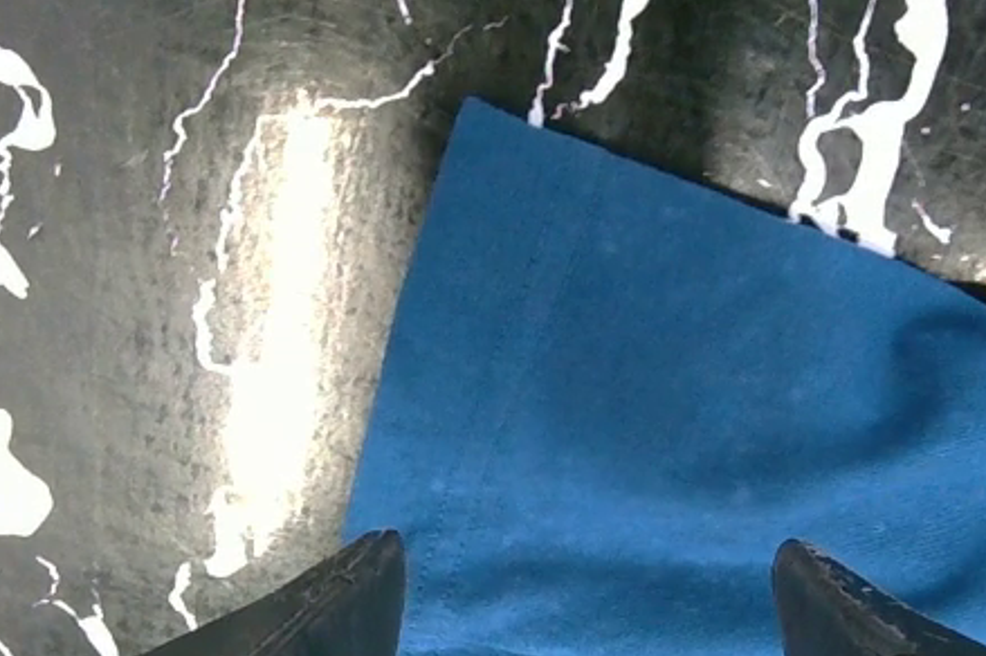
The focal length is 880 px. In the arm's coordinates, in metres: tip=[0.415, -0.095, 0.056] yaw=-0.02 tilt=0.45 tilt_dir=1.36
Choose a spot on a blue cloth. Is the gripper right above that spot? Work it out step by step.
Blue cloth: at (650, 383)
Going straight down, the gripper lands at: (578, 486)
Gap right in the picture ≈ 0.014 m
Gap up in the picture ≈ 0.021 m
Picture right, in the arm's axes = (cos(yaw), sin(yaw)) = (cos(-0.02), sin(-0.02)) = (1.000, -0.020)
Picture up, in the arm's axes = (-sin(yaw), cos(yaw)) = (0.020, 1.000)
Move = gap right × picture right + gap up × picture up = 0.014 × (1.000, -0.020) + 0.021 × (0.020, 1.000) = (0.014, 0.021) m
Goal = tip + move = (0.415, -0.095) + (0.014, 0.021) = (0.429, -0.074) m
Length of the move = √(0.014² + 0.021²) = 0.025 m
Lined up (within 0.02 m)? 0.025 ≥ 0.02, so no
